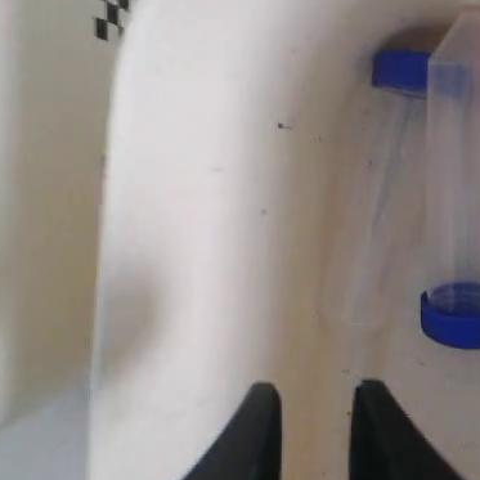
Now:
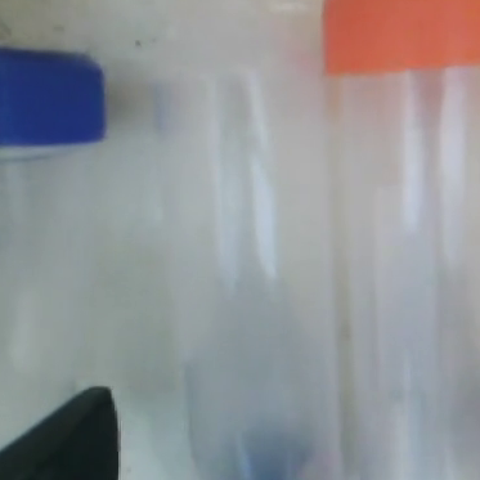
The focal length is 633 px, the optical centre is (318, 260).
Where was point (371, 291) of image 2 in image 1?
out of view
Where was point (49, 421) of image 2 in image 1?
on the gripper
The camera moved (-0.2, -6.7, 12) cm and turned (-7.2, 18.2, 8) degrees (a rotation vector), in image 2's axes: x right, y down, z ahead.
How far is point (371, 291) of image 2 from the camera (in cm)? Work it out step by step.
Match in image 1: out of view, so can't triangulate
Estimated depth: about 11.6 cm
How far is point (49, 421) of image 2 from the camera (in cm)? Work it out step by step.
Match in image 1: it moves with the camera, so can't triangulate
Estimated depth: about 10.0 cm
